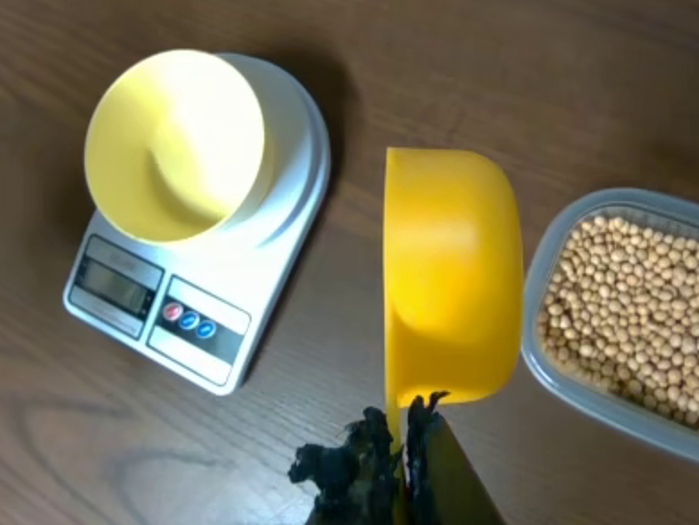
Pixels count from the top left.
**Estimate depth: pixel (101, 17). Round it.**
0.48 m

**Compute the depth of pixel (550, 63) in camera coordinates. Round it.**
0.38 m

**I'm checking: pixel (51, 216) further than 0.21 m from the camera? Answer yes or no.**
yes

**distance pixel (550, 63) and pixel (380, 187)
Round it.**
0.14 m

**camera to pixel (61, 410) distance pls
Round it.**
0.45 m

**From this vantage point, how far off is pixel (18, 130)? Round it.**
0.48 m

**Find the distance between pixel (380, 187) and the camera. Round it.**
0.40 m

